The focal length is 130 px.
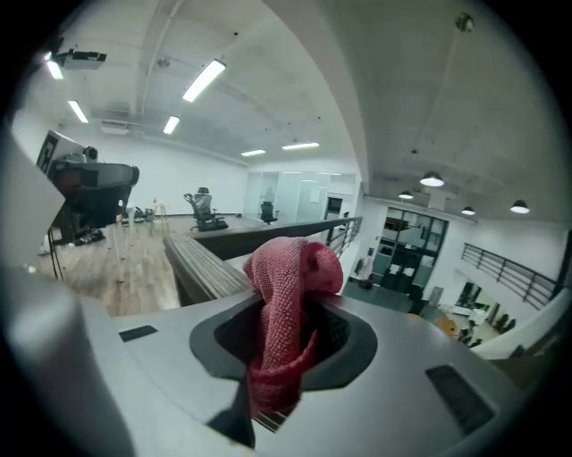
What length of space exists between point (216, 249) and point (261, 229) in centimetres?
17.2

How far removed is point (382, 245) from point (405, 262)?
172.0 cm

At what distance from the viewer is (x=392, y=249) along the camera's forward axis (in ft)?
21.21

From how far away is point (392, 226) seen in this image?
643.9 cm

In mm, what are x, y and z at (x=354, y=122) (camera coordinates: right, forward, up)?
(829, 1318, 1244)

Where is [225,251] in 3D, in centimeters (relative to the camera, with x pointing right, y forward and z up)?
(-18.3, 38.4, -8.1)

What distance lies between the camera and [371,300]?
18.379ft

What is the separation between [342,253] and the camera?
3.21m

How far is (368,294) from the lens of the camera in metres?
6.09

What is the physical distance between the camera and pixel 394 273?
6383 mm

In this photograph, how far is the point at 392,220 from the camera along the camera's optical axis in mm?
6424

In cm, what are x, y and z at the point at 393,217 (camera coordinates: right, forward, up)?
(598.4, 639.7, 39.4)

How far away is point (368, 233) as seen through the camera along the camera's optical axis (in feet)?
22.82

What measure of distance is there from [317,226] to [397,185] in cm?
741.5

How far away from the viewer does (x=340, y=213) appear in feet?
25.83
